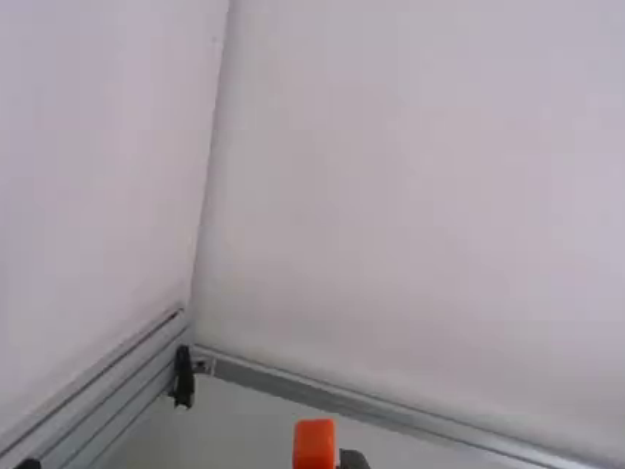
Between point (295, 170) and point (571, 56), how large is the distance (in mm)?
420

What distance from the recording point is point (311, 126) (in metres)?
0.887

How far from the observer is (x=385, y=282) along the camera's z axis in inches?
36.09

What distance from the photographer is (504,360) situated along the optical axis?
0.904 meters

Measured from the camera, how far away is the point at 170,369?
0.874 metres

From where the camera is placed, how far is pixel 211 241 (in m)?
0.960

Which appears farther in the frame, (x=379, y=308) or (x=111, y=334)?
(x=379, y=308)

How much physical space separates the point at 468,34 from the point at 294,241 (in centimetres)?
39.7

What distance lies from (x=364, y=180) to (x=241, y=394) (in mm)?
425

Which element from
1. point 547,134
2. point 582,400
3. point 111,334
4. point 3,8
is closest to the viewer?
point 3,8

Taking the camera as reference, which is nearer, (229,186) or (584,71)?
(584,71)

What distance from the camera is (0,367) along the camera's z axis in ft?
1.763

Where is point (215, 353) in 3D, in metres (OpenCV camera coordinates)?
(-0.162, 0.201, 0.963)

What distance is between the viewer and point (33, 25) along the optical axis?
488 millimetres

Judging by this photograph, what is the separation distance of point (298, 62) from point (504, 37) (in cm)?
29.3

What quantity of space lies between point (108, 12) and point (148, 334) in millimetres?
433

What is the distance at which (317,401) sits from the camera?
0.951 m

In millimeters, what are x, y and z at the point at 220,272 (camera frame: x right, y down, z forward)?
(-154, 64, 968)

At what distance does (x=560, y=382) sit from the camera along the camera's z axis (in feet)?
2.928

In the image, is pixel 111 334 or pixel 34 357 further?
pixel 111 334

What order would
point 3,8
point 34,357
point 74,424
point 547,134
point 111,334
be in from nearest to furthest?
point 3,8 → point 34,357 → point 74,424 → point 111,334 → point 547,134

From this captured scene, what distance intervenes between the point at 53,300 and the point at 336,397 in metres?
0.507

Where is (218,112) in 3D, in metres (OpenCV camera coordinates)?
(-0.145, -0.187, 0.913)
